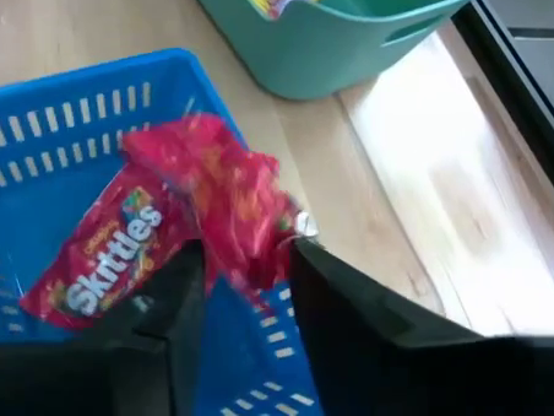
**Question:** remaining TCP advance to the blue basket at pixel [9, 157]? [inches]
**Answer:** 2.5in forward.

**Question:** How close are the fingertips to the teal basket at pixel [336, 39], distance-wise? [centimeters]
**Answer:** Looks like 12.7cm.

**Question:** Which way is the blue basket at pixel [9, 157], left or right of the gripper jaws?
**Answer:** Looks like left.

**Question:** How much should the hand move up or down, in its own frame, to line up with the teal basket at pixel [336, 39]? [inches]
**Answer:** You'd move 2.2in up.

